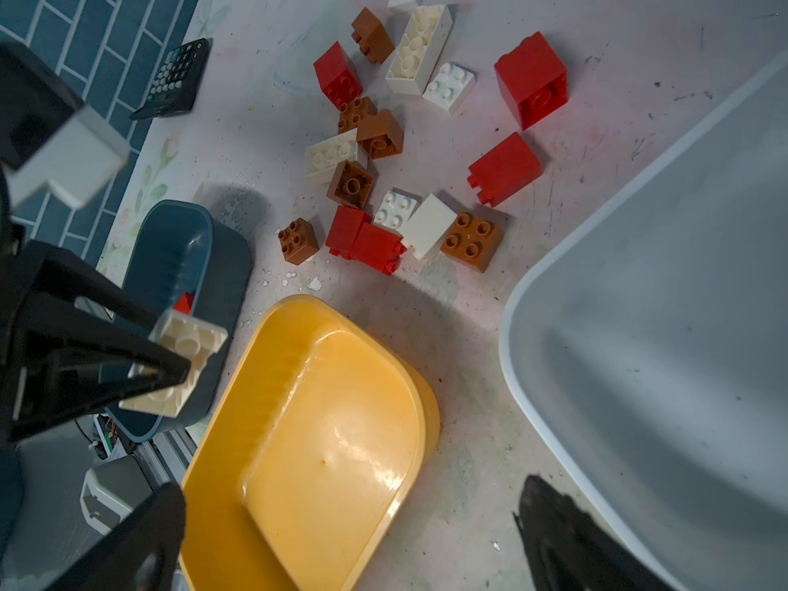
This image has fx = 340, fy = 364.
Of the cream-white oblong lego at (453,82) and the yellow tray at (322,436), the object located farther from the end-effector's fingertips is the cream-white oblong lego.
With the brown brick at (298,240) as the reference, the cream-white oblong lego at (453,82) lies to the right in the picture.
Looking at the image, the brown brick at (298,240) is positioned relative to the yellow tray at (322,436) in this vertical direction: up.
